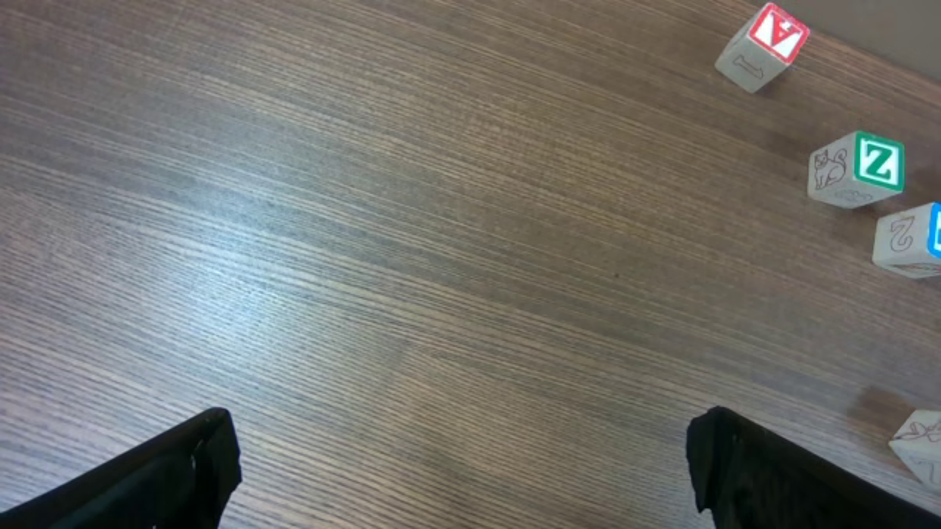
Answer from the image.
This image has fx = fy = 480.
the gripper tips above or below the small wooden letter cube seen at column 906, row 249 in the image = Below.
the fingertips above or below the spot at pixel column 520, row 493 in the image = Above.
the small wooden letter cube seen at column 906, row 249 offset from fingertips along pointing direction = 0.169 m.
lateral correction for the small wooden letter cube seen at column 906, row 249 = Right.
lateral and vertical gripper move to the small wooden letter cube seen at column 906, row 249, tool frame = 0.241 m right, 0.035 m down.
